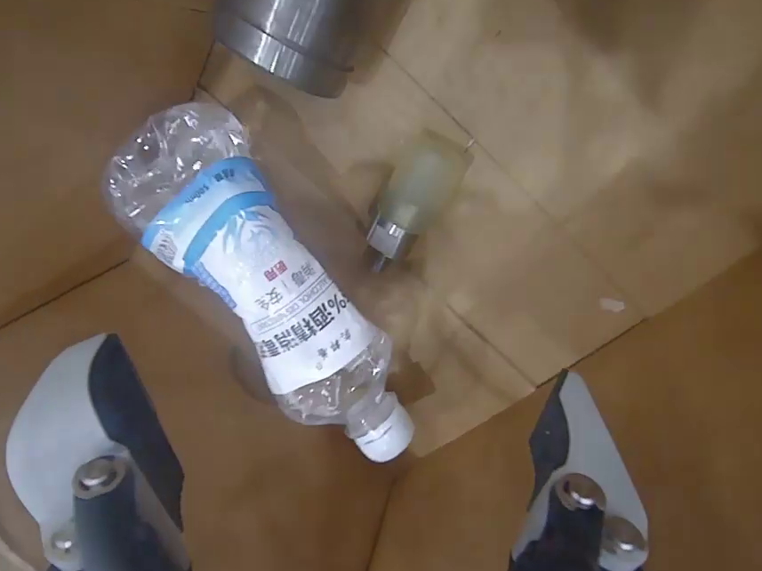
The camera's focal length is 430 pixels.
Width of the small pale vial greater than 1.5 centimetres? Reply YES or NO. YES
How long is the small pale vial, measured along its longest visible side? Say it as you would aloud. six centimetres
